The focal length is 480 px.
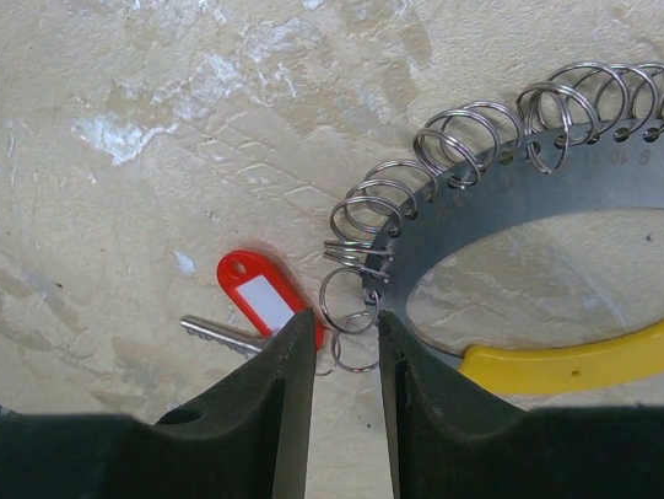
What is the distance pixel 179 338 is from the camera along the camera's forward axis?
18.7cm

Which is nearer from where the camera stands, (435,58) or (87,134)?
(435,58)

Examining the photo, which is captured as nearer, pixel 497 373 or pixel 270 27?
pixel 270 27

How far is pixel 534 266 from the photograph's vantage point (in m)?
0.157

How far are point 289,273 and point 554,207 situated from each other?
3.51 inches

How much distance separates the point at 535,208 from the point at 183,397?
153 mm

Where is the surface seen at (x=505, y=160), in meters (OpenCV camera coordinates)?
(0.052, -0.027, 0.144)

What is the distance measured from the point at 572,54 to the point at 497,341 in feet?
0.310

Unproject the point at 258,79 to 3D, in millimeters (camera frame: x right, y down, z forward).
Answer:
(-22, -51, 147)

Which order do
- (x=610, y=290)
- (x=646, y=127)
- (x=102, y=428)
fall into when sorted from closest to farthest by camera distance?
(x=102, y=428), (x=646, y=127), (x=610, y=290)

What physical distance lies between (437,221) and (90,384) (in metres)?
0.158

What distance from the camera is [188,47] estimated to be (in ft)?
0.479

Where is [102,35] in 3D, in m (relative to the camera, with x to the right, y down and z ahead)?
(-0.069, -0.064, 0.148)

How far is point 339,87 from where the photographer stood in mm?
145

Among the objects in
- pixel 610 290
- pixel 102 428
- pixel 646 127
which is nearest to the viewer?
pixel 102 428

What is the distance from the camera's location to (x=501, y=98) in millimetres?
140

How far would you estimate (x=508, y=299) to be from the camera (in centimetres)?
16.3

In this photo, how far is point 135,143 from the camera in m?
0.159

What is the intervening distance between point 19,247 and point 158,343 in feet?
0.203

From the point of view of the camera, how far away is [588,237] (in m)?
0.151

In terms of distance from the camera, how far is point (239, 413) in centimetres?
7.4

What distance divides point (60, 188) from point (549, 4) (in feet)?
0.537
